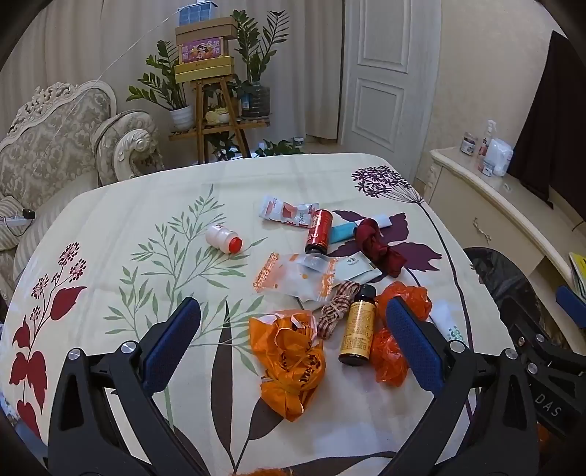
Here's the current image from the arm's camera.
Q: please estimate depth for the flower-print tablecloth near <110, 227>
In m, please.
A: 0.277 metres
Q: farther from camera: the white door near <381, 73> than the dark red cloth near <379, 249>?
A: yes
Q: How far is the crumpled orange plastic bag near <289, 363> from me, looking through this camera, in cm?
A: 13.5 centimetres
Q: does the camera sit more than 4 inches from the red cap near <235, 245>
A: yes
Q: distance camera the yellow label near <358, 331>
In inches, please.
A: 6.1 inches
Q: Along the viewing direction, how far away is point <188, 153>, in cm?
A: 145.5 centimetres
